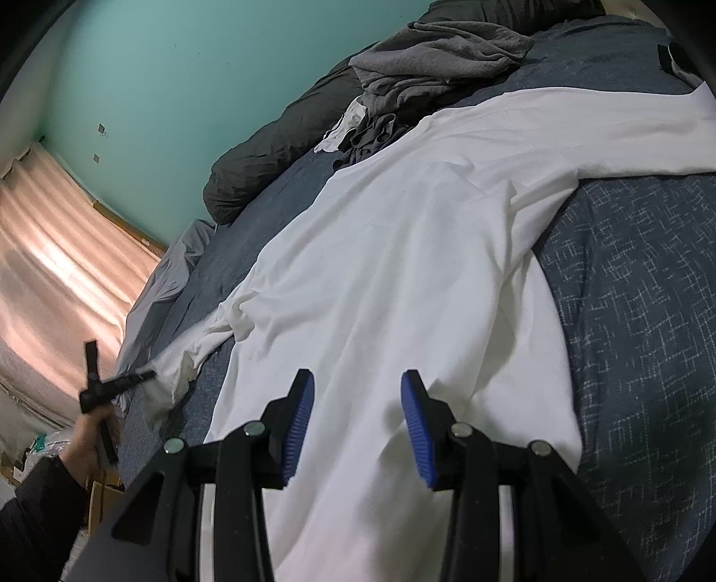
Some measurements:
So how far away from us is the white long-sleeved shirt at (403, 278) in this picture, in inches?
about 6.7 inches
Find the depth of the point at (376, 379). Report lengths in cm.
about 14.8 centimeters
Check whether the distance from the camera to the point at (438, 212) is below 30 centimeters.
yep
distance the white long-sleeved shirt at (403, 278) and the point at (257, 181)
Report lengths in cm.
about 82.9 centimeters
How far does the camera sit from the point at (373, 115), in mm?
about 396 millimeters
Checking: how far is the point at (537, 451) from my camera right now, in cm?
about 5.7 centimeters
